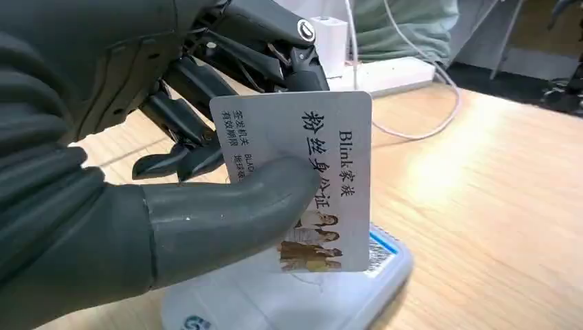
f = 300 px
The spot at pixel (347,283) has a depth from the camera of 6.2 inches.
The estimated depth of the spot at pixel (328,295) from the camera is 6.0 inches.
Measured from the camera, the spot at pixel (309,315) is 5.7 inches away.
The vector from the spot at pixel (208,310) to the spot at pixel (215,290) has a length of 0.4 inches.
The camera is separated from the spot at pixel (208,310) by 5.8 inches.
distance from the spot at pixel (225,295) to the spot at pixel (328,295) is roughly 2.1 inches
A string stretched from the spot at pixel (227,291) to the spot at pixel (347,283) would measure 2.5 inches.
As far as I can tell, the spot at pixel (225,295) is 6.0 inches from the camera.
